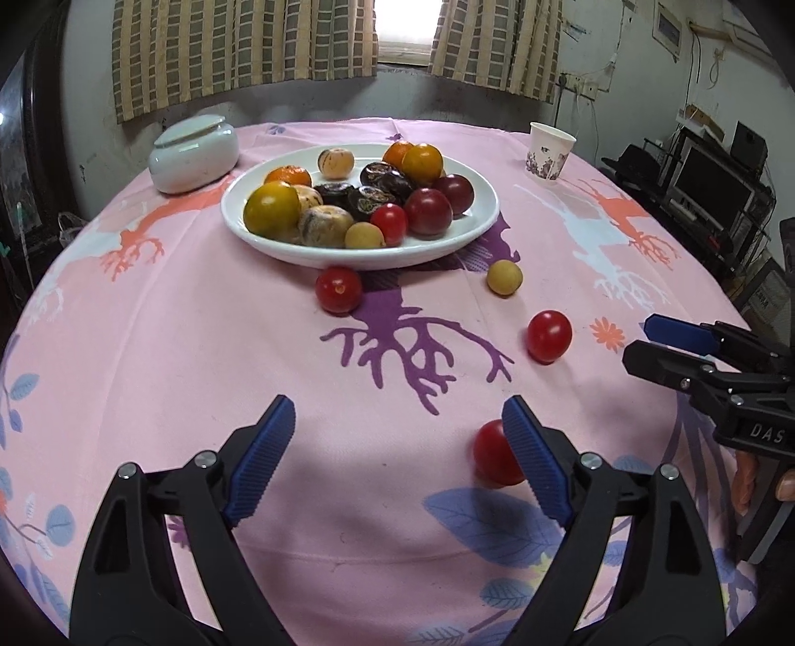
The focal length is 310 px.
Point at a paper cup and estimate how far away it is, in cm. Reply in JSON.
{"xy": [549, 152], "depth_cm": 34.6}
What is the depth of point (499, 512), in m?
0.115
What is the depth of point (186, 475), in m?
0.060
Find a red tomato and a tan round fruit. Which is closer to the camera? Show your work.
Red tomato: pixel (338, 289), depth ≈ 17.6 cm
Tan round fruit: pixel (503, 279), depth ≈ 20.3 cm
Comparison: 17.6 < 20.3
Closer to the camera: red tomato
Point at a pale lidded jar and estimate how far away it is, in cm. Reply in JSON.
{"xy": [194, 154], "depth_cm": 27.8}
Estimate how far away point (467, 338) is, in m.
0.183
